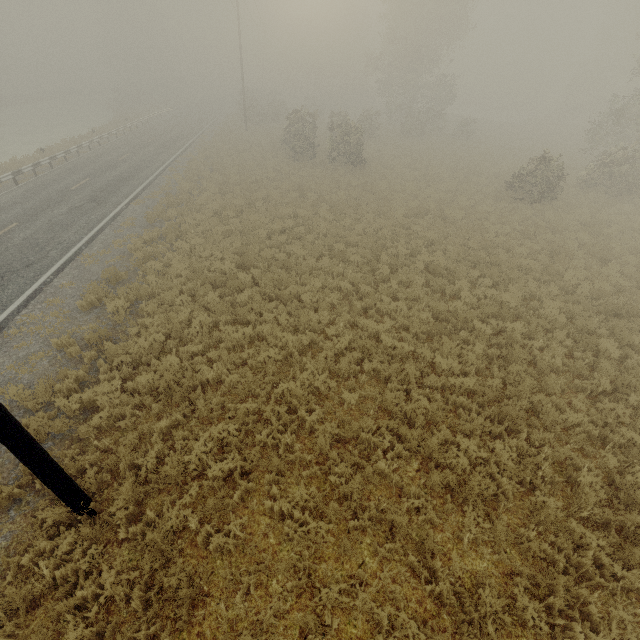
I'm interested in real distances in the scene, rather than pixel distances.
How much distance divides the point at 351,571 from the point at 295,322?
625 cm

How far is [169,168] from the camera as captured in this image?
23.8 metres

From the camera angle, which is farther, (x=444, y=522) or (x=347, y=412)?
(x=347, y=412)

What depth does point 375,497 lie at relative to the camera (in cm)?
618

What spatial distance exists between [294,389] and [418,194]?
17.2 m

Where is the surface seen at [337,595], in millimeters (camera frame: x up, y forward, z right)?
(-4002, 4648, 254)

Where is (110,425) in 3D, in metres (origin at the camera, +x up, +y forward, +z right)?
(-2.38, 7.22, -4.73)

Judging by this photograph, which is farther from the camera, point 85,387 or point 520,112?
point 520,112

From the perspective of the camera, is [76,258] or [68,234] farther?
[68,234]

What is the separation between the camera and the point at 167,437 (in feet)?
23.4

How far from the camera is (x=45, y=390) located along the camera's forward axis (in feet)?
24.2

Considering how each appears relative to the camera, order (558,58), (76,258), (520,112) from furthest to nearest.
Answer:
(558,58), (520,112), (76,258)

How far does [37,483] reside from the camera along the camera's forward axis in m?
5.92

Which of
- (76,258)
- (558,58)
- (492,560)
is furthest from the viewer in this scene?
(558,58)

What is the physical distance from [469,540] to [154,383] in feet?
24.7

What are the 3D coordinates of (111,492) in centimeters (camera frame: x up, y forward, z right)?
(-306, 568, -370)

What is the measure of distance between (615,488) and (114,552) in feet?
31.4

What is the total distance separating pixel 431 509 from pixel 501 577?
1365 mm

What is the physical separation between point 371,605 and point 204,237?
569 inches

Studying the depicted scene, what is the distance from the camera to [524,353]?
9.29m
